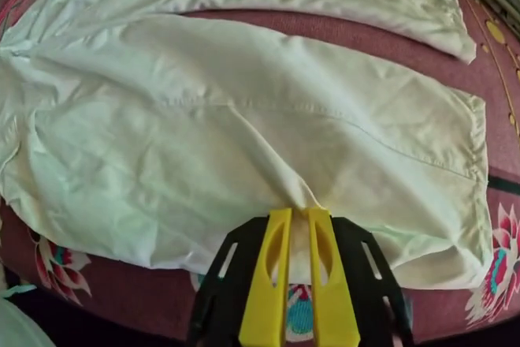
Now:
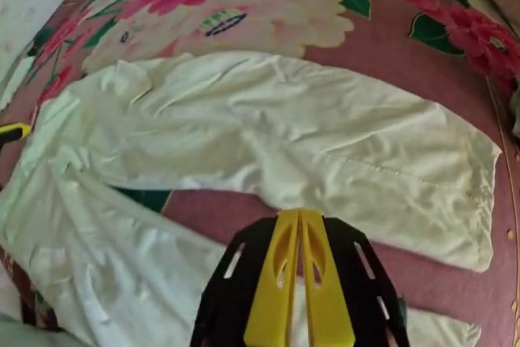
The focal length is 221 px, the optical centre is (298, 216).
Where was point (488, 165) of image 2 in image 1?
out of view
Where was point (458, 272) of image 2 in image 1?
[445, 63]
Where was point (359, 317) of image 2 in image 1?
on the gripper
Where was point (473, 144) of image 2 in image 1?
out of view
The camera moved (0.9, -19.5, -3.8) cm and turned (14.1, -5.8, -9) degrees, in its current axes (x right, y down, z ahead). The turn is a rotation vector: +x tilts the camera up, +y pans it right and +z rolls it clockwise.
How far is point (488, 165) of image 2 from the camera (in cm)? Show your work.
Same point in image 1: out of view, so can't triangulate
Estimated depth ≈ 28.4 cm
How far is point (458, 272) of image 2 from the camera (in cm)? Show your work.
Same point in image 1: (445, 63)
Lens distortion: too large to triangulate
Estimated depth ≈ 27.0 cm
